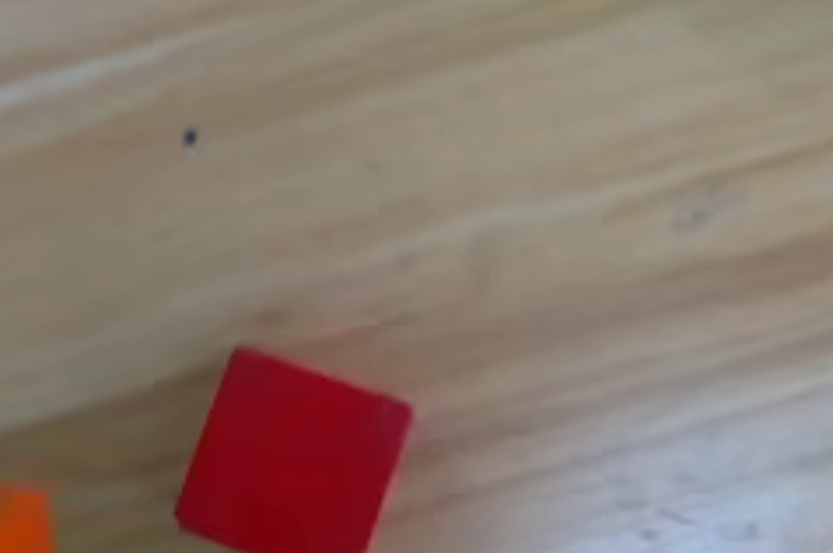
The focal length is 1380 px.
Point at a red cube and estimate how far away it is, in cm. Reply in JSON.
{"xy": [295, 456], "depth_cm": 29.3}
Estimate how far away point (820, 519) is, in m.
0.320
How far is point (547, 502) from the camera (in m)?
0.322
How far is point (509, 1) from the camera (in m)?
0.322
